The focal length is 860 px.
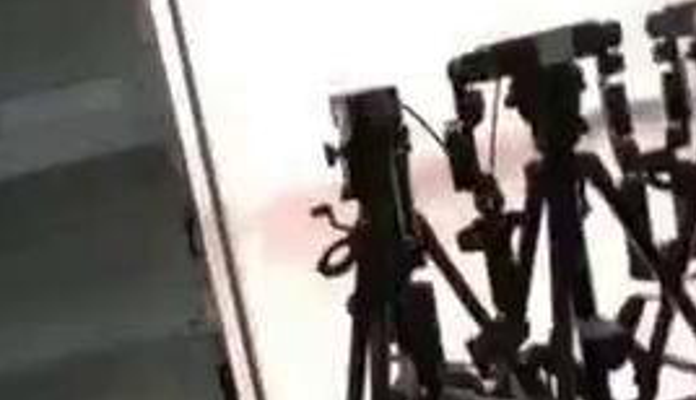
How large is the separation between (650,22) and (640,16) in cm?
31.6

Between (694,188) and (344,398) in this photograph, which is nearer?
(694,188)

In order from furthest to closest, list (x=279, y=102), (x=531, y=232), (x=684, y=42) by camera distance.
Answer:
(x=279, y=102)
(x=684, y=42)
(x=531, y=232)

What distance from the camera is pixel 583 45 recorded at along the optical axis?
1254 mm

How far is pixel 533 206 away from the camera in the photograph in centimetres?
123.3

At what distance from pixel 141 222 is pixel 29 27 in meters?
0.366

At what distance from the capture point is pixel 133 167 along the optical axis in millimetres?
1359

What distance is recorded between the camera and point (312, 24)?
1596mm

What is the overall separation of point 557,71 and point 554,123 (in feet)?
0.237

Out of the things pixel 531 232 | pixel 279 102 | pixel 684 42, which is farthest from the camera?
pixel 279 102

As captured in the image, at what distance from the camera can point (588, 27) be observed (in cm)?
127.2

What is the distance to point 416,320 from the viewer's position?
42.34 inches

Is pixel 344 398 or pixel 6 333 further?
pixel 344 398

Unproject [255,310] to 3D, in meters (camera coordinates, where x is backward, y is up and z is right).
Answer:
(-1.482, -0.192, -0.163)

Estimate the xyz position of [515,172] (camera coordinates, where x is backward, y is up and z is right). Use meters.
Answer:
(-1.359, 0.040, 0.252)

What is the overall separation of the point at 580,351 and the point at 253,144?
2.215 feet

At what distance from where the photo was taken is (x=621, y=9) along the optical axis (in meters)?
1.710

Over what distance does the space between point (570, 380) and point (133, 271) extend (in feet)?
2.243

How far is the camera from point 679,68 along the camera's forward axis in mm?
1434

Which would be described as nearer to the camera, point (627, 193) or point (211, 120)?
point (627, 193)

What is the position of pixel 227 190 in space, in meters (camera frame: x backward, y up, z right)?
(-1.523, 0.015, -0.218)

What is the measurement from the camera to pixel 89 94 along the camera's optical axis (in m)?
1.383

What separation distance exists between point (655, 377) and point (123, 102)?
0.932m
